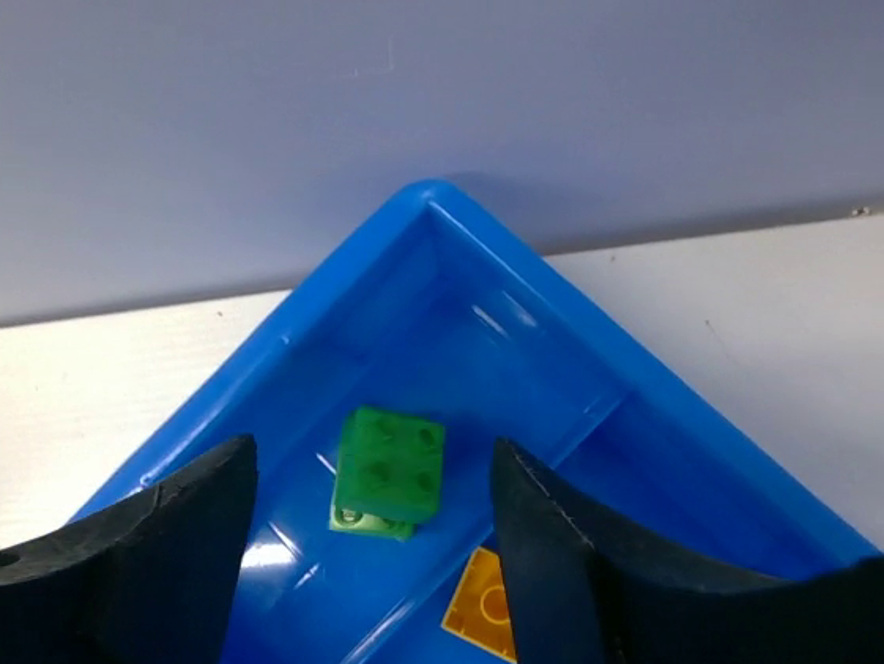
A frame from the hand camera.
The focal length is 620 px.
In standard image coordinates, where y grows downward, which of the green lego at (391, 470) or the orange lego at (482, 606) has the smaller y value?
the green lego
Plotting raw top-origin pixel (x, y) centers on a standard y-up chart, which point sits nearer the chart's bottom, the green lego at (391, 470) or the orange lego at (482, 606)?
the green lego
